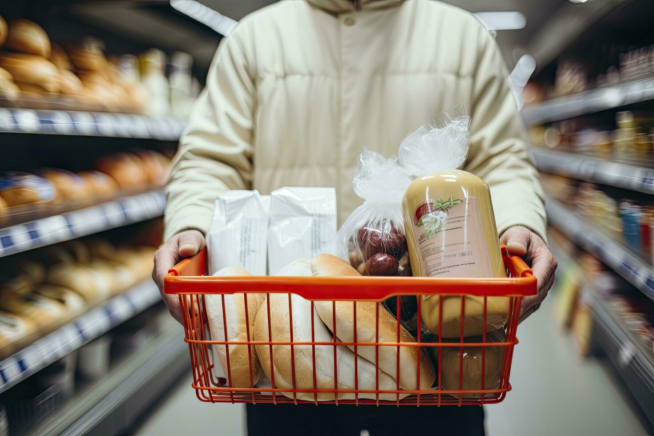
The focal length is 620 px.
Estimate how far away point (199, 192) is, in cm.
108.2
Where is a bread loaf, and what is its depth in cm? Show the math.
Position in the image: (307, 350)
Opposite edges: (262, 304), (393, 400)
Span in pixels = √((393 - 262)² + (400 - 304)²) = 162 px
Actual span ≈ 20.0 cm
Distance = focal length · actual span / span in pixels = 620 · 20.0 / 162 = 76.5 cm
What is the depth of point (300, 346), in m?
0.764
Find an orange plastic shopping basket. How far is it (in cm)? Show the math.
Position in the image: (353, 293)
Opposite edges: (186, 330), (515, 338)
Span in pixels = √((515 - 186)² + (338 - 330)²) = 329 px
Actual span ≈ 40.0 cm
Distance = focal length · actual span / span in pixels = 620 · 40.0 / 329 = 75.4 cm
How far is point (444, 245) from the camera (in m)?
0.757
